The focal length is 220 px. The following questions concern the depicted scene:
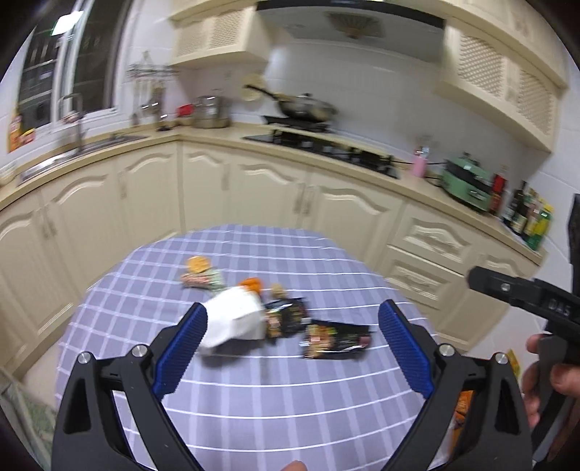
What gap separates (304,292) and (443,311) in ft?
3.143

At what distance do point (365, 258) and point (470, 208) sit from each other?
552mm

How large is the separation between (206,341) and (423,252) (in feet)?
2.935

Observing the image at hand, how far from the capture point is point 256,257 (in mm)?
396

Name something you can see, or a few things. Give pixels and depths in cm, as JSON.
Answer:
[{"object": "white crumpled tissue", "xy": [236, 319], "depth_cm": 22.1}]

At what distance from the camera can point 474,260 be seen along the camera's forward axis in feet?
2.371

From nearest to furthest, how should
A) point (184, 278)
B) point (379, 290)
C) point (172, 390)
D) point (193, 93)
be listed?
point (172, 390)
point (184, 278)
point (379, 290)
point (193, 93)

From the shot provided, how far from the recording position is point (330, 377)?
22.8cm

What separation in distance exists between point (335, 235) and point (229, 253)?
25.81 inches

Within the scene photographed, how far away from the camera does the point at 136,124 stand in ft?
3.879

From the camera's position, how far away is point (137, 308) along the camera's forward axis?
0.252m

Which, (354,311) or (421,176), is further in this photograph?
(421,176)

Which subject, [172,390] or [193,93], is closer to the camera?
[172,390]

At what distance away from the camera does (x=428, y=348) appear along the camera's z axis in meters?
0.068

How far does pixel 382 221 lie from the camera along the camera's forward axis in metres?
0.849

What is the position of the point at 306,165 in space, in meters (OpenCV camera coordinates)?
(0.059, -0.317, 0.880)

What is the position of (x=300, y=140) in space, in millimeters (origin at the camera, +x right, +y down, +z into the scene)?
(42, -482, 974)

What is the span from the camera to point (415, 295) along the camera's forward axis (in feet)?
3.036
